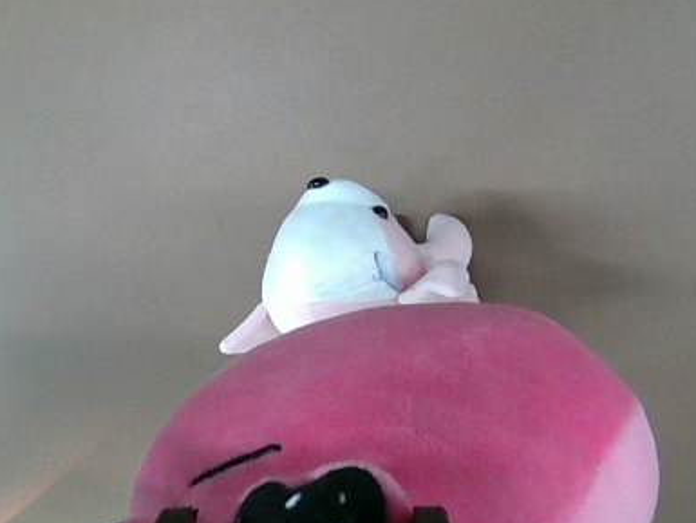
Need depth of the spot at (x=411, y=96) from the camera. around 0.54 meters
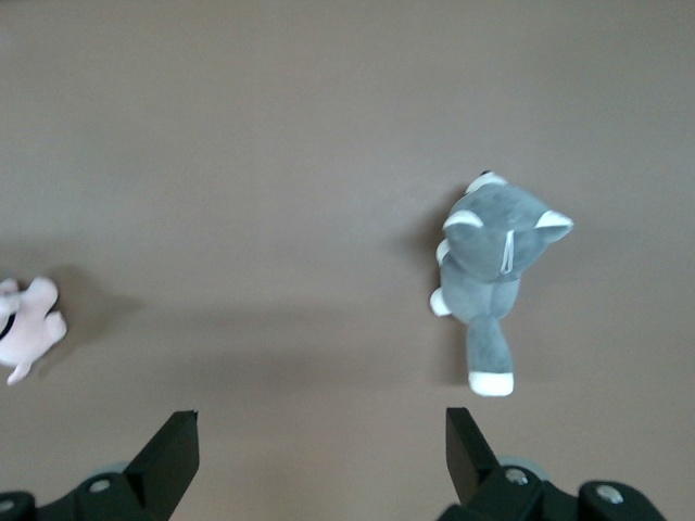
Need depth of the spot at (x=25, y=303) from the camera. around 0.56 meters
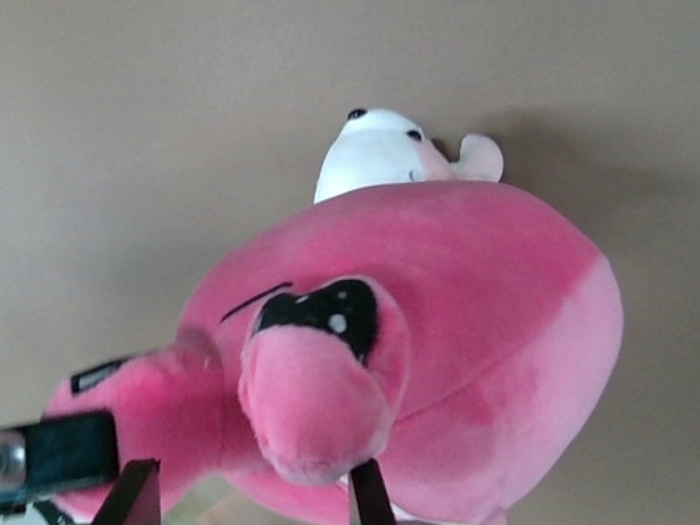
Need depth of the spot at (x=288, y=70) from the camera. around 0.61 meters
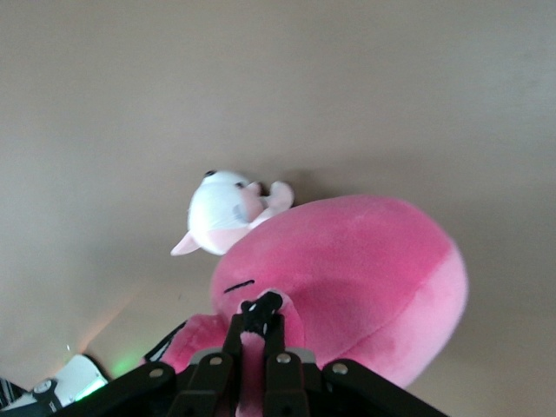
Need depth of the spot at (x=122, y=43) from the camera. around 0.63 meters
